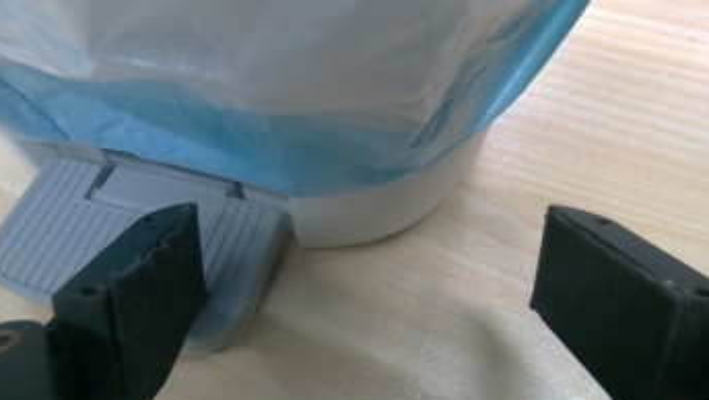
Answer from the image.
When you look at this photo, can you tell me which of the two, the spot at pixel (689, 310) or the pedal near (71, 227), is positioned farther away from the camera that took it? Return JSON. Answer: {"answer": "pedal near (71, 227)"}
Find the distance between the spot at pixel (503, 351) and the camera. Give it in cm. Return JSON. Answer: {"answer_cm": 11.6}
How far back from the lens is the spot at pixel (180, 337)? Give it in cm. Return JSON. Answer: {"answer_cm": 7.8}
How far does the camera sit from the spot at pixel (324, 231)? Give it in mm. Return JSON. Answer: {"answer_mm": 119}
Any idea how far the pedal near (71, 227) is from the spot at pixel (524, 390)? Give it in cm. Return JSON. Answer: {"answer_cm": 11.2}
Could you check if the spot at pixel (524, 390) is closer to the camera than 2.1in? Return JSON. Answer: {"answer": false}
